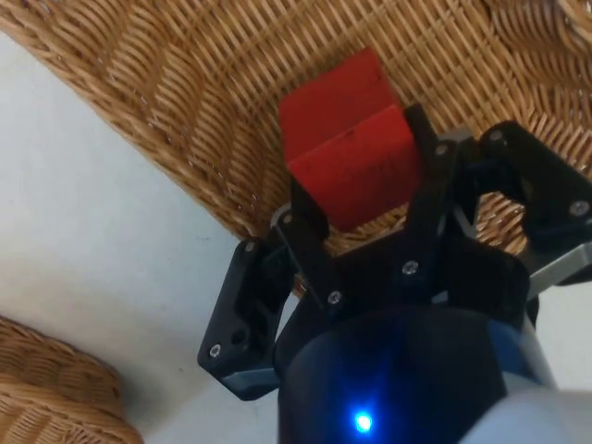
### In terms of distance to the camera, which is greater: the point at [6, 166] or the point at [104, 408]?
point at [104, 408]

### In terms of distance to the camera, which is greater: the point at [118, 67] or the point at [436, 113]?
point at [436, 113]

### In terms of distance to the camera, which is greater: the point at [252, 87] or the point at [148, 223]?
point at [148, 223]

